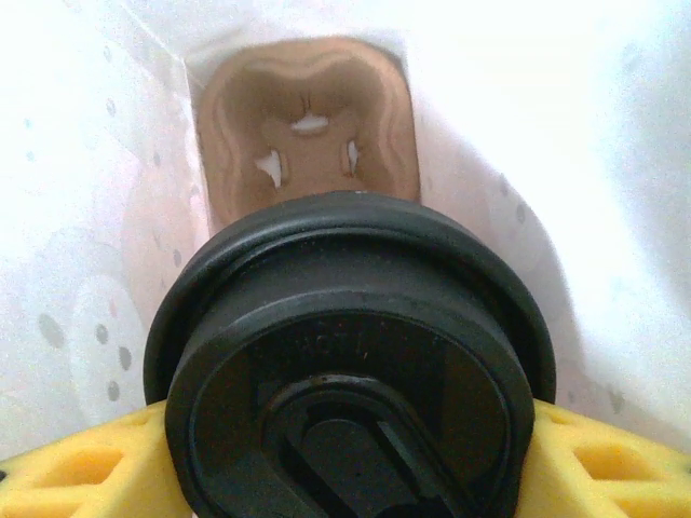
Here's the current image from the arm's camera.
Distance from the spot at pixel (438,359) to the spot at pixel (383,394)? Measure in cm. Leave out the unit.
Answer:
1.1
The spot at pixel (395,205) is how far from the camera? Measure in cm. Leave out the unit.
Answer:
7.7
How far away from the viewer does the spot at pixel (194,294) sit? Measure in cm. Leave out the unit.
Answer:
8.1
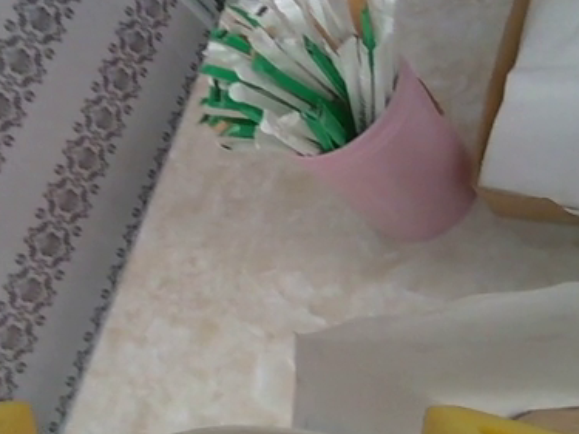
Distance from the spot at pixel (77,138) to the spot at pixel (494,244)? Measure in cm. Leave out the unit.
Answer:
51.3
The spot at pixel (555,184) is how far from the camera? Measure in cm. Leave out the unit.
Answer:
44.2
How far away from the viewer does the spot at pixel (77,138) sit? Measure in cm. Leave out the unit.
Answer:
74.9
